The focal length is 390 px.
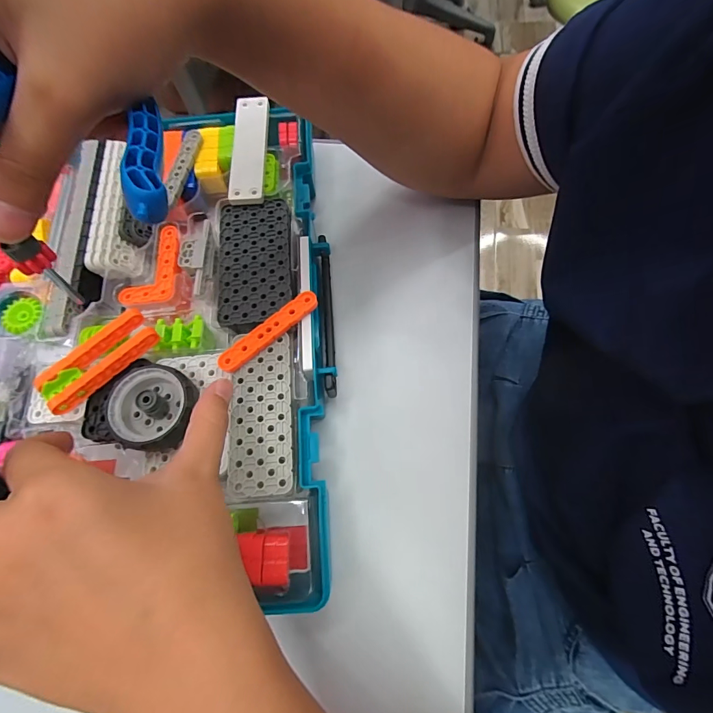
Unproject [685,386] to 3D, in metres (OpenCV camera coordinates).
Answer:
(0.150, 0.014, 0.176)

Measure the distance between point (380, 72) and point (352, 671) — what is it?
0.331 m

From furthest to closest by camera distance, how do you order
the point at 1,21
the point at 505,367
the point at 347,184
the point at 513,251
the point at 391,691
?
1. the point at 513,251
2. the point at 505,367
3. the point at 347,184
4. the point at 391,691
5. the point at 1,21

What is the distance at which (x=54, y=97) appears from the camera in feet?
0.410

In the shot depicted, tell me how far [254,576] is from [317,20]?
274mm

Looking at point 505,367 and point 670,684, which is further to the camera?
point 505,367

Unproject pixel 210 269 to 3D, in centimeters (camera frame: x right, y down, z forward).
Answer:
(-10.8, -6.4, 28.5)

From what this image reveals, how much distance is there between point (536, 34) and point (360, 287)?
1.477 metres

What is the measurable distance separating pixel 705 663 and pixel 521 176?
28.1cm

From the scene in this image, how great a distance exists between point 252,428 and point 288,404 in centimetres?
2.6

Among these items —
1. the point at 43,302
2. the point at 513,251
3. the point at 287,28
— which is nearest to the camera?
the point at 287,28

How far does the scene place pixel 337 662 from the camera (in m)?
0.222

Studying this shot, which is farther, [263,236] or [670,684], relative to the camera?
[263,236]

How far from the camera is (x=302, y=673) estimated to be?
8.52 inches

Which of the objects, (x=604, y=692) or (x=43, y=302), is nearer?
(x=43, y=302)

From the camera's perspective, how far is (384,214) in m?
0.334

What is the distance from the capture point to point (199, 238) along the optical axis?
0.930ft

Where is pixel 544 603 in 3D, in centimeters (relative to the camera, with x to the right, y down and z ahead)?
(16.9, 22.3, 34.8)

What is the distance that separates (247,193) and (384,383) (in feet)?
0.565

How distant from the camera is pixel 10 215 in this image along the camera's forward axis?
0.463ft

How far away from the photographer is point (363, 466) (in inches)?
10.32

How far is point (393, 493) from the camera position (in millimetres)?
258

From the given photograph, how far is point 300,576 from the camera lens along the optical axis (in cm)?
23.4
